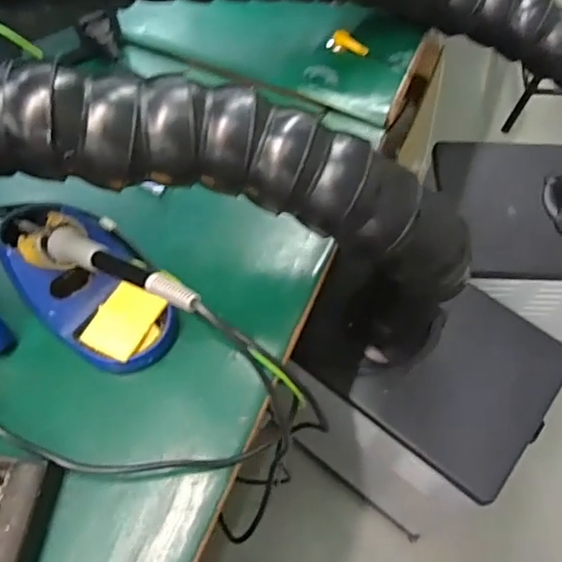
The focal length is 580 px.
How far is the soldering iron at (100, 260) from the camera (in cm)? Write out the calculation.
Edges: (47, 236), (195, 309)
Actual size across the view ≈ 10.1 cm
Size in the image = sqrt((195 - 47)^2 + (309 - 236)^2) = 165 px
Distance from the camera = focal length * actual size / size in the image = 580 * 10.1 / 165 = 35.5 cm
